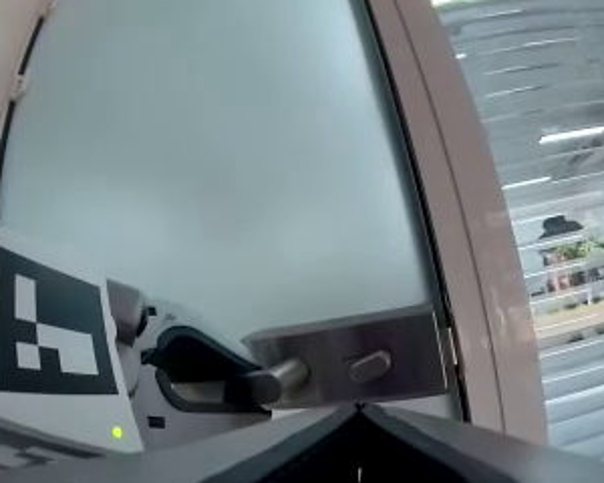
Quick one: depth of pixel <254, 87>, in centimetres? 33
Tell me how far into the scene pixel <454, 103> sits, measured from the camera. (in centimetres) 21
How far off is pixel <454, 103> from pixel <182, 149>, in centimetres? 30
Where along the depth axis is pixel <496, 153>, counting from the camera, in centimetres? 21
